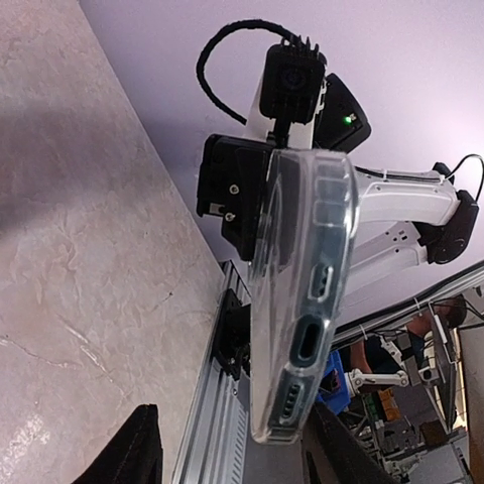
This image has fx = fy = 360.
You're trying to reach the case at (310, 209). Move left or right?

right

The case at (310, 209): does the gripper go up or down in its camera picture to point straight at it?

up

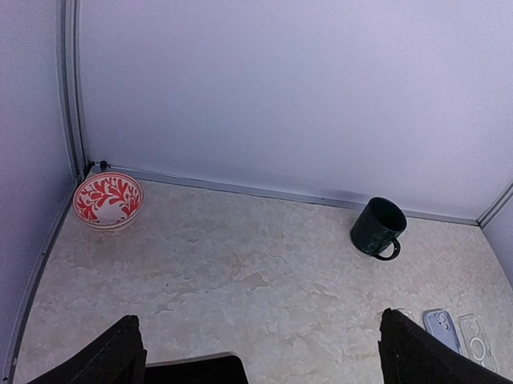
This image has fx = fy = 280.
You're trying to reach the mug at (378, 227). Move left or right?

right

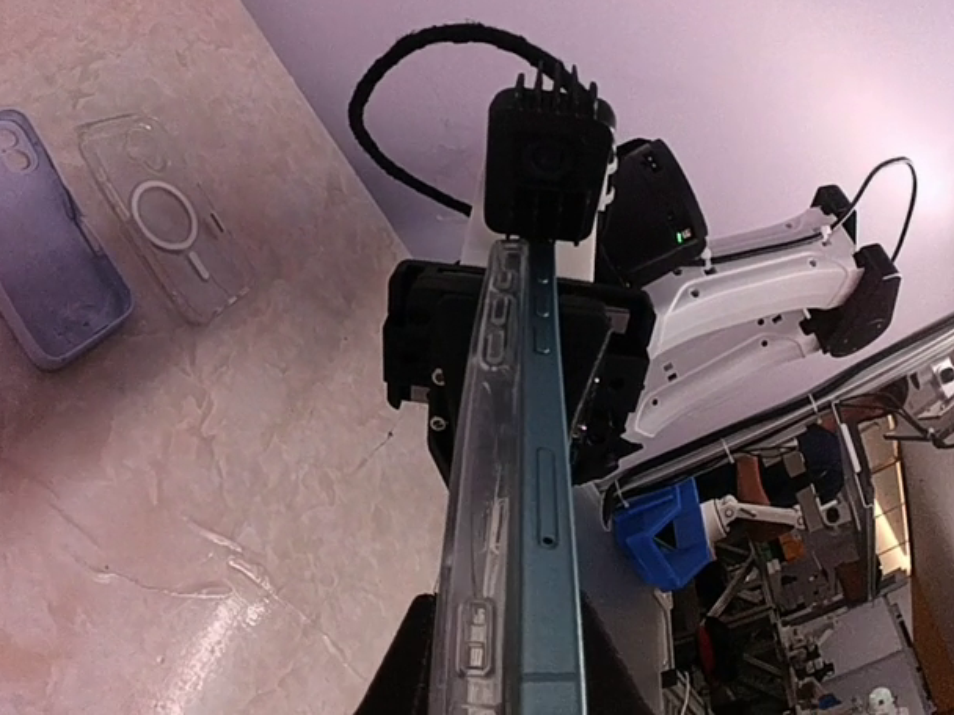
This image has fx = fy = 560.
You're trying to reach the purple case at (58, 290). Move left or right?

left

